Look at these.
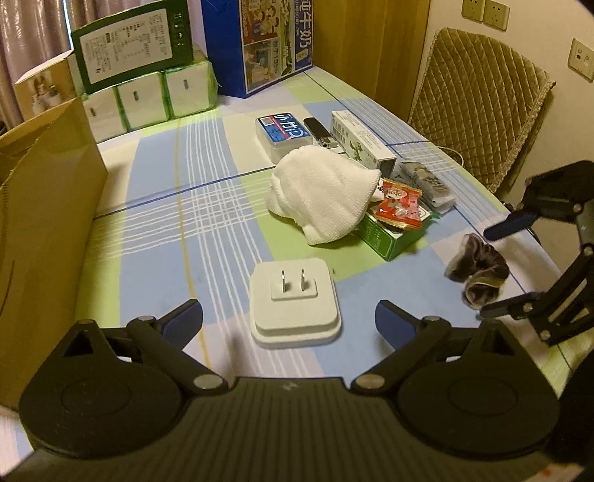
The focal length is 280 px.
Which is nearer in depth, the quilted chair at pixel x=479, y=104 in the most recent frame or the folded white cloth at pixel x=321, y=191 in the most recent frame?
the folded white cloth
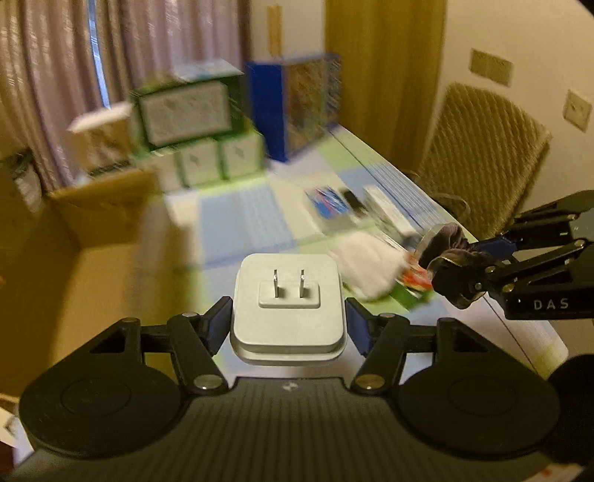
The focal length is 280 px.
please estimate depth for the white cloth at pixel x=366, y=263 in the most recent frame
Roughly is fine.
34 centimeters
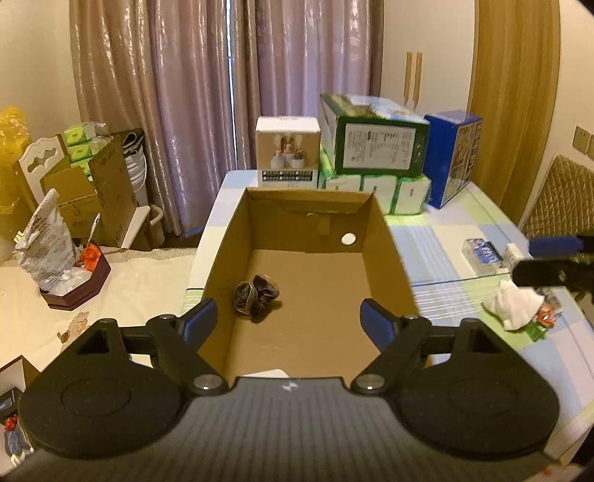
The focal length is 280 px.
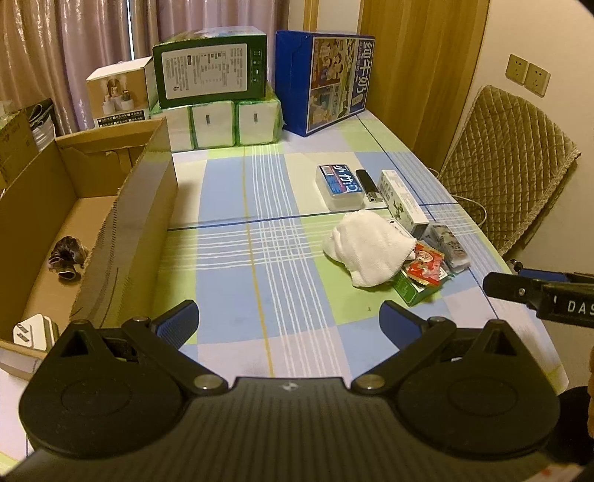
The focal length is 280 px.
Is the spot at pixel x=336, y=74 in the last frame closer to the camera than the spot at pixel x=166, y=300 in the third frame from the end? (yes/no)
no
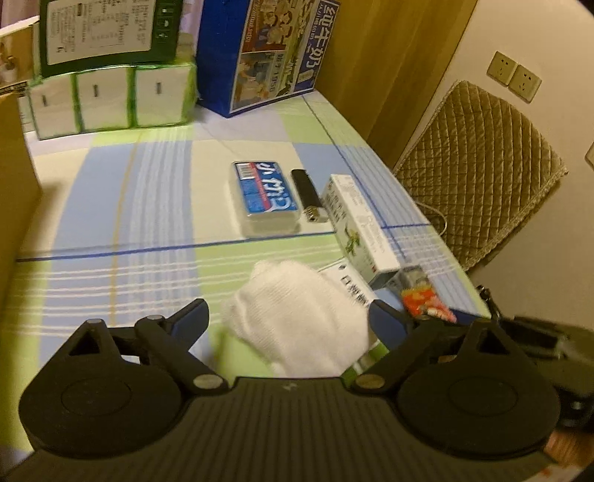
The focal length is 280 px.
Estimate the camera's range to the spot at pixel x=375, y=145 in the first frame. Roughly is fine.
31 centimeters
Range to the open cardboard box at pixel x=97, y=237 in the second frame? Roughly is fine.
39 centimeters
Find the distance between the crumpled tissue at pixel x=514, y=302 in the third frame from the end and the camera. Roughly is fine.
33 centimeters
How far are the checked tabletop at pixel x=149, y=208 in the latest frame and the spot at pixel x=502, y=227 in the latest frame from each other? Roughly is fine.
75 centimeters
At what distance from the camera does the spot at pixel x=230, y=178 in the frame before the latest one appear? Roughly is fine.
46 centimeters
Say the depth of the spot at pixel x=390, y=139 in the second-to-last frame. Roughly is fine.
61 centimeters
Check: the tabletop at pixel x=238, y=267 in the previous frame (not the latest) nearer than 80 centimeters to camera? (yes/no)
yes
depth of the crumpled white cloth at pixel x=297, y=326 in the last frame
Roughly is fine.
16 centimeters
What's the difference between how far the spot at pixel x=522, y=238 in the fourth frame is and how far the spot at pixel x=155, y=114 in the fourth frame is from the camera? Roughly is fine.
24 centimeters
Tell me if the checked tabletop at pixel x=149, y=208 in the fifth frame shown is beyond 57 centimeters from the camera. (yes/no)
no
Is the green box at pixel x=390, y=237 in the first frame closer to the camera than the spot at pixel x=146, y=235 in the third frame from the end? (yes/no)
yes
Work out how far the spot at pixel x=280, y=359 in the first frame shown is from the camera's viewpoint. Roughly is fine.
18 centimeters
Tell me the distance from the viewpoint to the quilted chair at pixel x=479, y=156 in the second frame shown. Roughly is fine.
73 centimeters
